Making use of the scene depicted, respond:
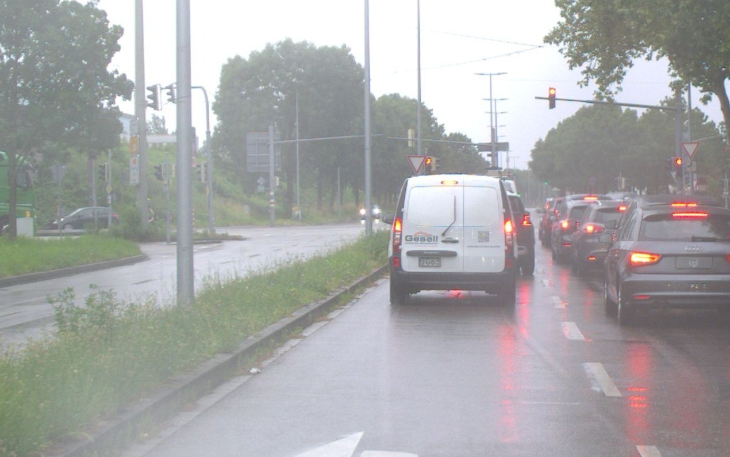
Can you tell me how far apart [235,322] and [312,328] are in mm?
2889

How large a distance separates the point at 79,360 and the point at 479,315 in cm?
1430

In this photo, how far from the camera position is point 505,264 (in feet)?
87.0

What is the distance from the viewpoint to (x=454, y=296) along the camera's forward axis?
2669cm

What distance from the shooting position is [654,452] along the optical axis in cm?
1157

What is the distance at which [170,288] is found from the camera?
17352 millimetres

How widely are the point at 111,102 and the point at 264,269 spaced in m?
32.6

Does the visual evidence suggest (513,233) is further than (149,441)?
Yes

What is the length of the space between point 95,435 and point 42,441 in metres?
1.30

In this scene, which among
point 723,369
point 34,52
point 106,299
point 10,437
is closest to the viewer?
point 10,437

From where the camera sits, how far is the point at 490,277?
87.1 feet

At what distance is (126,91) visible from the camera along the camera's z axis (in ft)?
191

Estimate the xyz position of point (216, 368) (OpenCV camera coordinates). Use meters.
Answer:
(-1.14, 1.07, 15.18)

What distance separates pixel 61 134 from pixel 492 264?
110 feet

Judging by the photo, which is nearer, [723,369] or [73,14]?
[723,369]

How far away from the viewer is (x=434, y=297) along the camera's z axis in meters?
27.7

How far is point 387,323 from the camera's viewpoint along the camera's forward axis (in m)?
22.6

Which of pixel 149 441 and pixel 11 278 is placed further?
pixel 11 278

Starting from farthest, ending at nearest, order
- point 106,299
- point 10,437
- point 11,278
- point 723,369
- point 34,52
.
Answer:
point 34,52 → point 11,278 → point 723,369 → point 106,299 → point 10,437

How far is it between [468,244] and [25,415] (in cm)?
1733

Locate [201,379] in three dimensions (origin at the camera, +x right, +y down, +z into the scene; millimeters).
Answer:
(-1183, 1081, 14235)

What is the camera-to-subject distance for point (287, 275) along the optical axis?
1062 inches

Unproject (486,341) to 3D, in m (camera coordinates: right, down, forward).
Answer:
(1.63, 1.50, 26.51)
